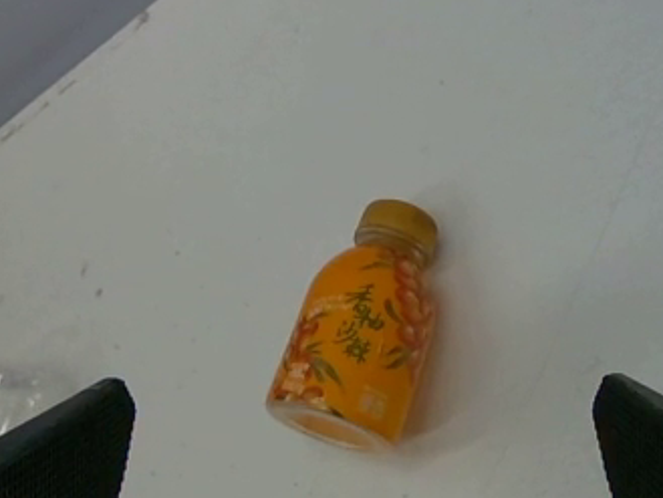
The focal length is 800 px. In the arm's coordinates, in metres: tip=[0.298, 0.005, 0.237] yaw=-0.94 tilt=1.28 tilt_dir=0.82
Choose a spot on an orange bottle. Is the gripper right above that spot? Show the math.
Orange bottle: at (351, 363)
Where the gripper would land: (652, 485)
Offset right in the picture ≈ -0.105 m
Offset up in the picture ≈ 0.051 m
Picture right, in the arm's axes = (cos(yaw), sin(yaw)) = (cos(-0.94), sin(-0.94)) = (0.590, -0.808)
Picture up, in the arm's axes = (-sin(yaw), cos(yaw)) = (0.808, 0.590)
Move = offset right * picture right + offset up * picture up = -0.105 * (0.590, -0.808) + 0.051 * (0.808, 0.590) = (-0.021, 0.115) m
Goal = tip + move = (0.298, 0.005) + (-0.021, 0.115) = (0.277, 0.120) m
Length of the move = sqrt((-0.021)^2 + 0.115^2) = 0.117 m
Lined up (within 0.02 m)? 0.117 >= 0.02, so no
